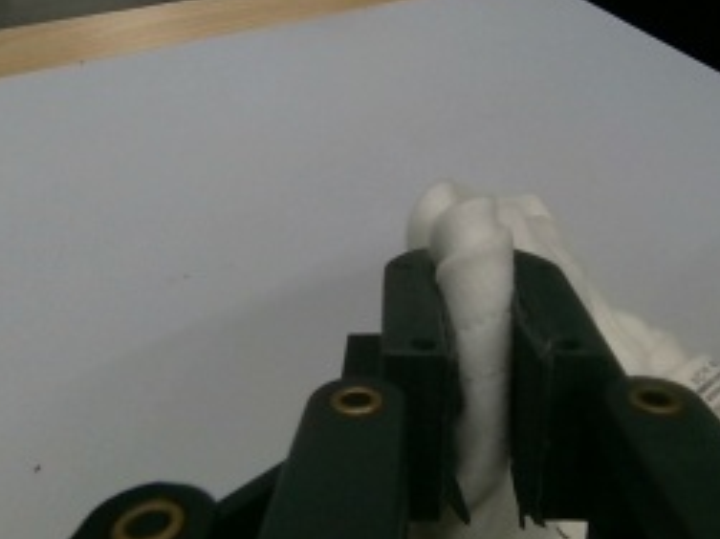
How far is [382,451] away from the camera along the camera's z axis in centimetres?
6.2

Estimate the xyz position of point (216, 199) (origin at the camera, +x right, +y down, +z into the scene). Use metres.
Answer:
(-0.064, -0.032, 0.287)

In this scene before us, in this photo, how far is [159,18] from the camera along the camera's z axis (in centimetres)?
44.3

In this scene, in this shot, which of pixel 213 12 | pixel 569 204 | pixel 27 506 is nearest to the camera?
pixel 27 506

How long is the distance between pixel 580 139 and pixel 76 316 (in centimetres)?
28.2

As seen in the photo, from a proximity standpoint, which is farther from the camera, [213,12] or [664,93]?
[213,12]

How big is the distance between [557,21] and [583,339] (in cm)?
47.0

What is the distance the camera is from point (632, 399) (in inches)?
2.68

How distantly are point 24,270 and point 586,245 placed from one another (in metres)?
0.242

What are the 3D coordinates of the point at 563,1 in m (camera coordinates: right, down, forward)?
(0.172, -0.226, 0.512)

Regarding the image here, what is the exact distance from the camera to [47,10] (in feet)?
5.265

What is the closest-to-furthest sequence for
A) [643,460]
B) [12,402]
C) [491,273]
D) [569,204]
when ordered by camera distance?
[643,460] < [491,273] < [12,402] < [569,204]

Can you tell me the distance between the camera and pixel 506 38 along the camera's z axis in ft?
1.455

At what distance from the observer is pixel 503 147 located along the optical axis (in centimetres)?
34.4

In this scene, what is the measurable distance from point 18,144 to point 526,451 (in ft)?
0.958

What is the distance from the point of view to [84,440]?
20.1 centimetres

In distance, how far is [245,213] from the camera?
282 mm

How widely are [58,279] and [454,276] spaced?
196 mm

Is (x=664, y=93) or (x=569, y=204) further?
(x=664, y=93)

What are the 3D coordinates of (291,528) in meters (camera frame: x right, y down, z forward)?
(-0.006, 0.022, 0.053)

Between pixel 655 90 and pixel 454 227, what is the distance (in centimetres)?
38.4

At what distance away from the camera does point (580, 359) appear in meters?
0.075

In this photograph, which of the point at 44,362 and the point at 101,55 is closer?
the point at 44,362
